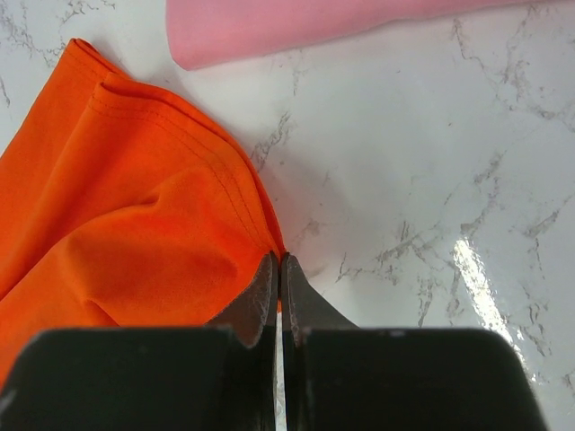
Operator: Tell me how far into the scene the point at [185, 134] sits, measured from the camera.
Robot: 217 mm.
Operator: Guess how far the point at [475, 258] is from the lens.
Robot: 167 mm.
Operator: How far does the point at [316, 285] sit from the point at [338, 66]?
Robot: 121 mm.
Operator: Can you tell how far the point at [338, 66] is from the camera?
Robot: 192 mm.
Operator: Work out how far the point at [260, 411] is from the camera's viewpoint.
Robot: 63 mm.
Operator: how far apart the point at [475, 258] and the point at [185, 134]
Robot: 176 mm.
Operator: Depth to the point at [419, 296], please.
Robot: 176 mm.
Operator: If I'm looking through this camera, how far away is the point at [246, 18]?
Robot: 187 mm.
